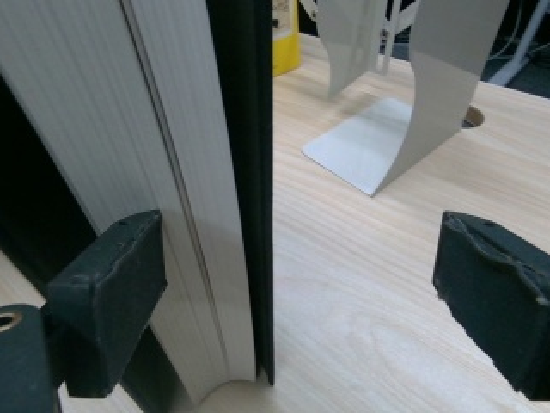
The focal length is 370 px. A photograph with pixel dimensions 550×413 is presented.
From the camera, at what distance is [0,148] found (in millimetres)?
86

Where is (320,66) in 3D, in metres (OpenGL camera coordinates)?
(0.055, 0.171, -0.456)

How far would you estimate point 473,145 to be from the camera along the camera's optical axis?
0.341 meters

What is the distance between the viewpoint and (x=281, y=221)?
0.924 feet

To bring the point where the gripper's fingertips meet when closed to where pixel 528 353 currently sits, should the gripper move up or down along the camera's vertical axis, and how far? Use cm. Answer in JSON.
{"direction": "down", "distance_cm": 2.0}

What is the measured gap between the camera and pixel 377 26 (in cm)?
36.5

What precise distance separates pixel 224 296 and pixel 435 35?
0.196 m

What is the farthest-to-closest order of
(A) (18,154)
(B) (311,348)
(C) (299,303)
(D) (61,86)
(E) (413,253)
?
(E) (413,253) → (C) (299,303) → (B) (311,348) → (A) (18,154) → (D) (61,86)

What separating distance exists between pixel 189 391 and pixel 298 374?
5.9 centimetres

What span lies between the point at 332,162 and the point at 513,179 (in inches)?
5.78

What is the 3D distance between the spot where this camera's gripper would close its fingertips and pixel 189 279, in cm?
3.8

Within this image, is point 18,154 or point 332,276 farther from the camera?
point 332,276

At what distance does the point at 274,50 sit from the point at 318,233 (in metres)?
0.247

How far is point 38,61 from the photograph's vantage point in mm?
65

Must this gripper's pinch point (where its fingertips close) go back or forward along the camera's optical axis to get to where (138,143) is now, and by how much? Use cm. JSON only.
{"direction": "back", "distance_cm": 3.2}

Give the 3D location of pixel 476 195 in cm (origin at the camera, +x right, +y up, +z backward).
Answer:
(15.9, 0.9, -29.7)

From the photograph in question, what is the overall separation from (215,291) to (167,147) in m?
0.065

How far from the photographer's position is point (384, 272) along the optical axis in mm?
248

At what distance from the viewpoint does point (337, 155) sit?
1.092ft

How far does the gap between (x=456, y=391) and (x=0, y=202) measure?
0.716ft

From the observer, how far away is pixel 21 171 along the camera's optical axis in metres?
0.092

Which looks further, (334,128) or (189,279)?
(334,128)

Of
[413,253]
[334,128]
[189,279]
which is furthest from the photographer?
[334,128]

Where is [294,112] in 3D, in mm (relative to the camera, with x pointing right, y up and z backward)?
(20, 96, -385)

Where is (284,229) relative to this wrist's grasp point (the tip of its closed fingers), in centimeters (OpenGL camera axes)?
(0.1, -1.1, -16.3)

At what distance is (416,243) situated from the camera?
26.5 centimetres

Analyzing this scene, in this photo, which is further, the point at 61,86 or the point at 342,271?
the point at 342,271
